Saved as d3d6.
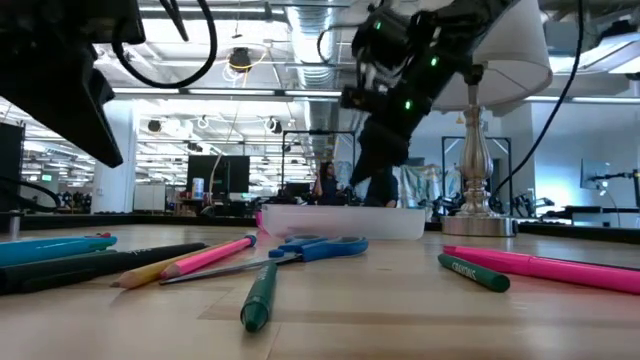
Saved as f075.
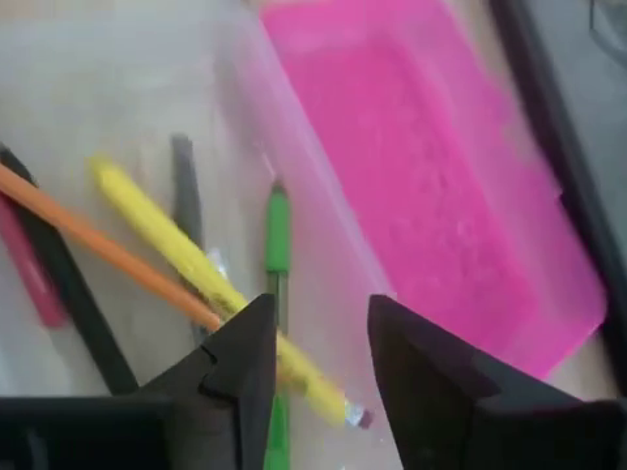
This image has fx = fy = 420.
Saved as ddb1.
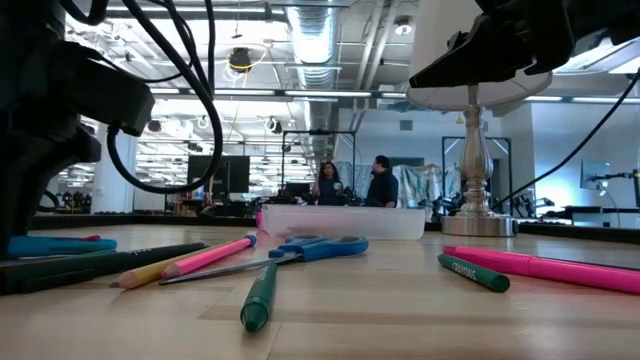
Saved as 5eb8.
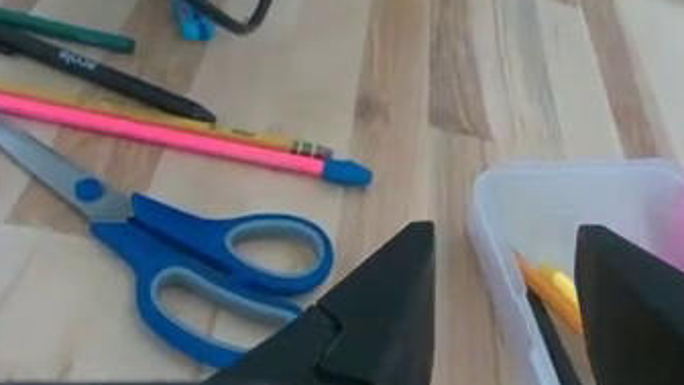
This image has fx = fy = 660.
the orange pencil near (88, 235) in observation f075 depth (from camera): 15.2 cm
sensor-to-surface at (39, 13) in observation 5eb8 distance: 37.0 cm
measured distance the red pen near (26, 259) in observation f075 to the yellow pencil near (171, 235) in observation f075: 5.1 cm
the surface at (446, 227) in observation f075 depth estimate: 24.9 cm
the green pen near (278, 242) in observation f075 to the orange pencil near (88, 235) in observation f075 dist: 7.6 cm
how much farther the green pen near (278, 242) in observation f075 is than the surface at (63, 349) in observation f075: 3.5 cm
